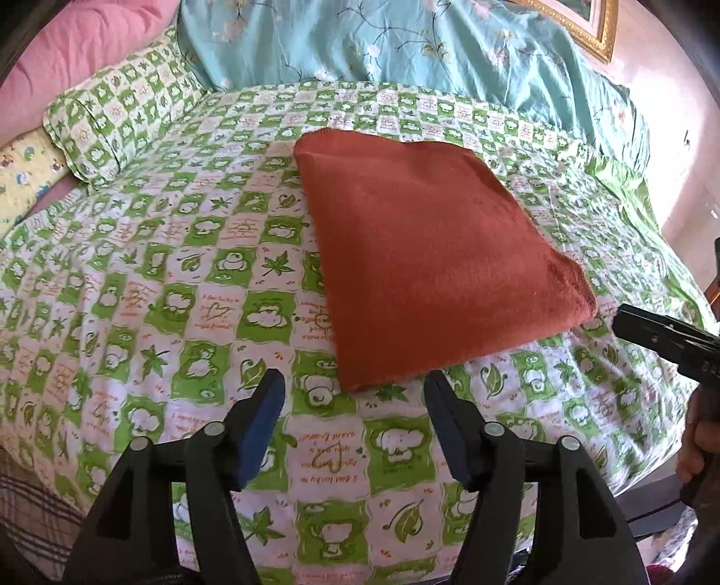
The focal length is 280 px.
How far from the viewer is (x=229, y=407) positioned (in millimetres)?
145

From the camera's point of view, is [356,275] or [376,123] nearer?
[356,275]

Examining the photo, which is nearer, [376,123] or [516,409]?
[516,409]

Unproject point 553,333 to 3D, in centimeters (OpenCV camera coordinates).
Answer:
(16.6, 2.6, 18.7)

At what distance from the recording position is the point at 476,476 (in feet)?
0.193

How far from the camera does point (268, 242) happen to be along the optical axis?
23.6 centimetres

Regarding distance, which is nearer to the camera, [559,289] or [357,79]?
[559,289]

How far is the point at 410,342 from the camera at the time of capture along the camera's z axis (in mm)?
164

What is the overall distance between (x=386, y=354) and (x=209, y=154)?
15.28 inches

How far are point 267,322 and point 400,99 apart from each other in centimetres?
50.7

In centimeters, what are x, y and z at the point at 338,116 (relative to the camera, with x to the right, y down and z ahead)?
(-2.7, -31.8, 40.0)

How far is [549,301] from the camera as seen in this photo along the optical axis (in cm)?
19.1

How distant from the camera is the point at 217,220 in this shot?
25.1cm

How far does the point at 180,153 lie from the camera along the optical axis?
343 millimetres

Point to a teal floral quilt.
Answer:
(405, 50)

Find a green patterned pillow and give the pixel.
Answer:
(117, 113)

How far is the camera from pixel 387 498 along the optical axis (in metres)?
0.124

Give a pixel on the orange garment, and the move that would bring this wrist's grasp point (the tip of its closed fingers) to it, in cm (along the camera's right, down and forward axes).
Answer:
[428,252], offset (5.5, -7.1, 6.9)

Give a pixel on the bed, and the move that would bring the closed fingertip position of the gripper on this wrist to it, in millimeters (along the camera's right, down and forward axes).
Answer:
[135, 288], offset (-189, -46, 55)

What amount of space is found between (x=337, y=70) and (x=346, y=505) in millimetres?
676

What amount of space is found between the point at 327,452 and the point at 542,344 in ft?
0.654
